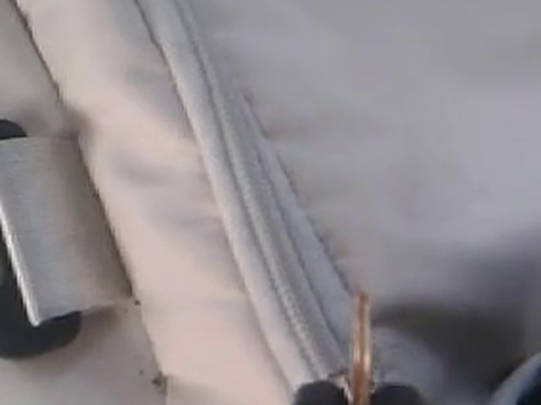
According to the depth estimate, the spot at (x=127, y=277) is twenty-three centimetres from the camera.
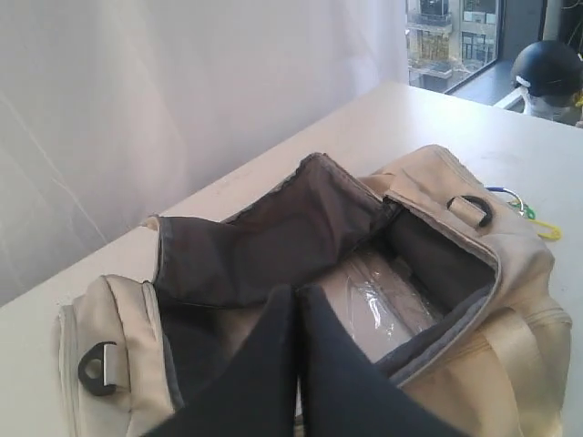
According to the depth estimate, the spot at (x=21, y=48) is sixty-two centimetres from the camera.
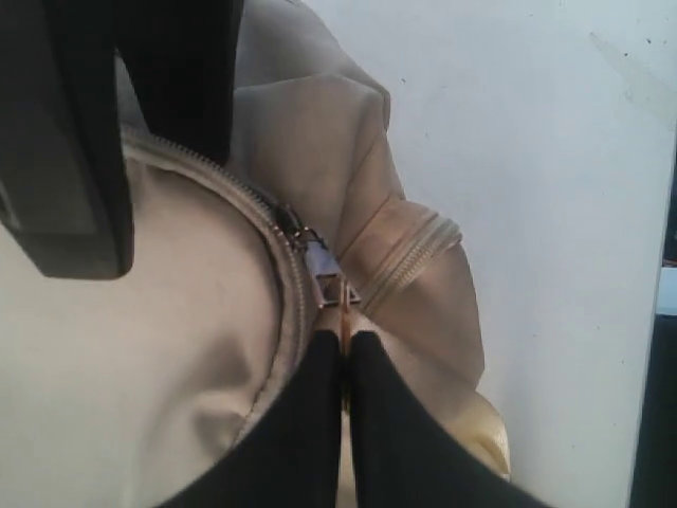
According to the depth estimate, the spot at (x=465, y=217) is thirty centimetres from the camera.
